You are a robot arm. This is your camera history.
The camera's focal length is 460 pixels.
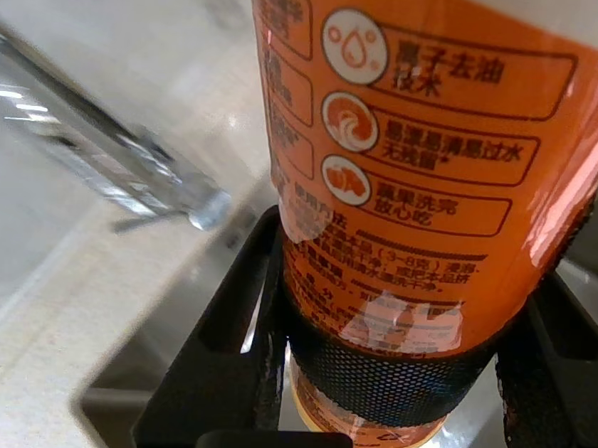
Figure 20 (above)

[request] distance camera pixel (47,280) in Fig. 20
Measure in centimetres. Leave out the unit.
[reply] 52.4
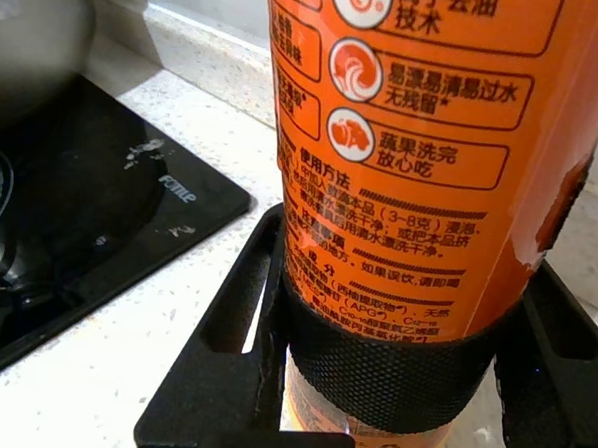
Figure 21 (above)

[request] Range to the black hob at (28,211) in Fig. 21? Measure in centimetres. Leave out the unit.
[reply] 26.8
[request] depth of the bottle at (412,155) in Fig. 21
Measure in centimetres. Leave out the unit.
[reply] 5.1
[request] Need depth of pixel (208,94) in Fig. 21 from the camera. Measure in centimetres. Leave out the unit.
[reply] 36.2
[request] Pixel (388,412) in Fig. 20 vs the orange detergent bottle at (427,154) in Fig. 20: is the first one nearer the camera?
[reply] No
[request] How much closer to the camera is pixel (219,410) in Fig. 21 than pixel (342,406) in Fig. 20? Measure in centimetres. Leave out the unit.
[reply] 2.5
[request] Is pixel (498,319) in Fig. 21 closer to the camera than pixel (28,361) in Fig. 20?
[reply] Yes
